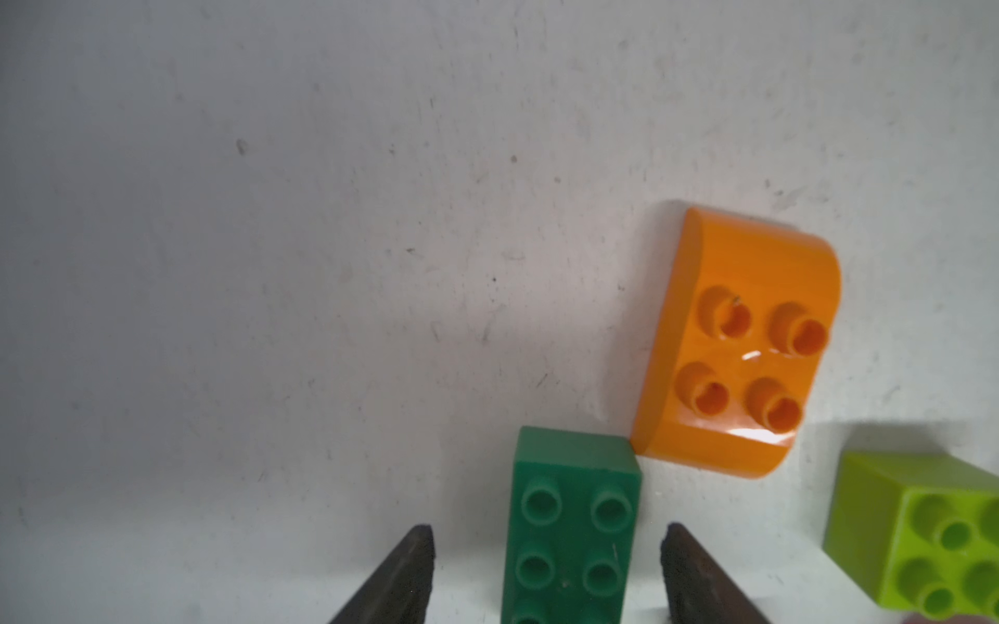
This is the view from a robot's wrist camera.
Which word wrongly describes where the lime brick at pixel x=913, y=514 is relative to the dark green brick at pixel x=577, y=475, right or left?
left

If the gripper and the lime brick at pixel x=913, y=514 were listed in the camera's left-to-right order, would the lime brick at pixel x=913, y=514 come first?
no

